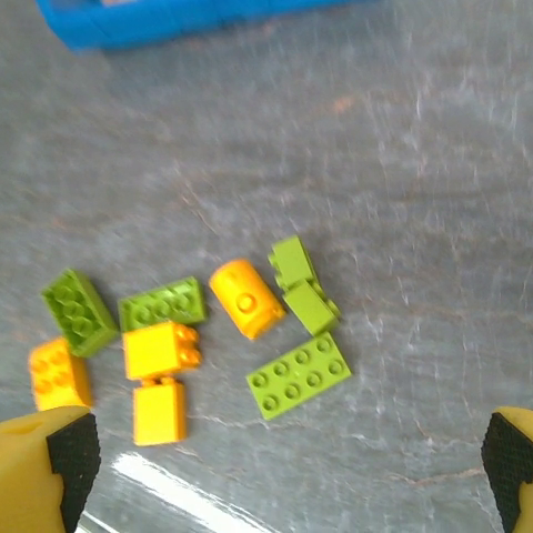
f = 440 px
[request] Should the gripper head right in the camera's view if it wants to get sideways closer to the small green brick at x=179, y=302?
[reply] no
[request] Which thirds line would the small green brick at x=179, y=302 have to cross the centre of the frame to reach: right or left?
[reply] right
